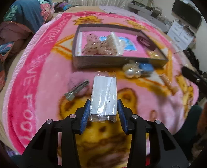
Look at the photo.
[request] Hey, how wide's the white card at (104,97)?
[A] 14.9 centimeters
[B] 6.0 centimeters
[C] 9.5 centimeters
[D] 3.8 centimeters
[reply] D
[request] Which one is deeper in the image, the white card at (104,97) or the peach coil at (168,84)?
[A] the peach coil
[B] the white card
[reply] A
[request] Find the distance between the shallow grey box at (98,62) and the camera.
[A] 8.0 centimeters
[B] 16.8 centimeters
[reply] B
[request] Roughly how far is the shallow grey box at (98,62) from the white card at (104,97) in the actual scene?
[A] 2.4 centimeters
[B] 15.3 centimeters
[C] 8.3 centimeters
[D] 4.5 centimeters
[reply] C
